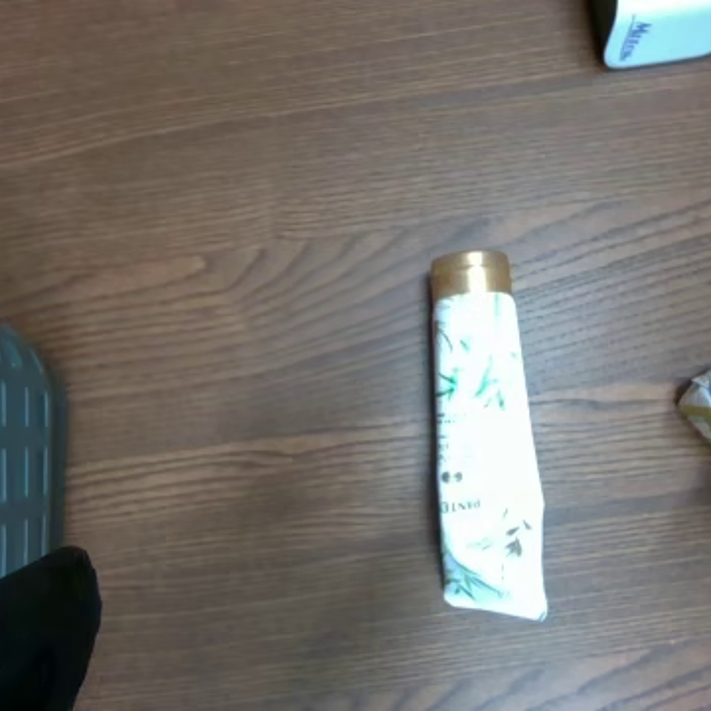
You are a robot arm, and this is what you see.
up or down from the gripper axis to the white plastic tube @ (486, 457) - down
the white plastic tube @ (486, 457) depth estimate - 35.6 cm
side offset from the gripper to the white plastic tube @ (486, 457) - right by 3.6 cm
